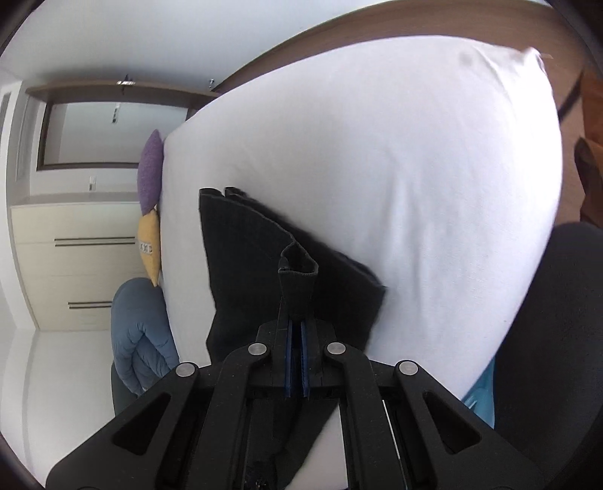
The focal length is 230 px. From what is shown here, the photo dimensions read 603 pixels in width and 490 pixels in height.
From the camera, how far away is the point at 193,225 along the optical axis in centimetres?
51.8

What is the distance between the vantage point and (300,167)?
9.20 inches

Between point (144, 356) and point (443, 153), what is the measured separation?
1.414 m

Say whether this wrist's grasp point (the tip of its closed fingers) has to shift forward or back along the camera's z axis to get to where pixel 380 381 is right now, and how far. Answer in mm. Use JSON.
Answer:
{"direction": "back", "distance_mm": 62}

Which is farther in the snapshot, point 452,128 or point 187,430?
point 452,128

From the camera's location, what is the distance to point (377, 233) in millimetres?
172

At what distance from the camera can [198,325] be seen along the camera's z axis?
0.558 metres

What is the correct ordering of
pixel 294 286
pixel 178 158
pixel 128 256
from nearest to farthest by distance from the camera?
pixel 294 286 < pixel 178 158 < pixel 128 256

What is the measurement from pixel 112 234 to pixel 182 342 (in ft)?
6.985

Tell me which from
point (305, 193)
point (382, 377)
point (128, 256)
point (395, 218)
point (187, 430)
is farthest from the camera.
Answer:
point (128, 256)

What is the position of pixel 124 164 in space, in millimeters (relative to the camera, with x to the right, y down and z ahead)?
(-2325, -1143, 2337)

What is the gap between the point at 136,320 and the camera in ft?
3.020

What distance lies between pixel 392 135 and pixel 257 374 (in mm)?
183

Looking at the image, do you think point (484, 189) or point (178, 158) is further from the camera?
point (178, 158)

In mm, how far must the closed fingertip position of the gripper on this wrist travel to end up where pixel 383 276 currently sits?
77

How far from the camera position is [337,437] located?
0.190 meters

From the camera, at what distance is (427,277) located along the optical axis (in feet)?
0.465

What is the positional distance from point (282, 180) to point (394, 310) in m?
0.182

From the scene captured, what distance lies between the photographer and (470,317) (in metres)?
0.115

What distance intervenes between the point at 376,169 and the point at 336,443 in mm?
284

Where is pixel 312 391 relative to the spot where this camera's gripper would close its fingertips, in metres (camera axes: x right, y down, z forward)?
(0.004, 0.010, -0.063)

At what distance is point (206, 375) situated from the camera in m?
0.070

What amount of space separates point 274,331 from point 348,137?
175mm

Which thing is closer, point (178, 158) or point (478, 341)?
point (478, 341)

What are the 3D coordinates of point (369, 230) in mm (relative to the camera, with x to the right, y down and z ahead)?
(58, -15, 178)

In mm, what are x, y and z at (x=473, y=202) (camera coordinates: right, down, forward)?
(114, -30, 115)

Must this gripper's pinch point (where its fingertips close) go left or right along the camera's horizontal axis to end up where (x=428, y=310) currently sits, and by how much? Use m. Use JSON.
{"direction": "right", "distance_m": 0.091}
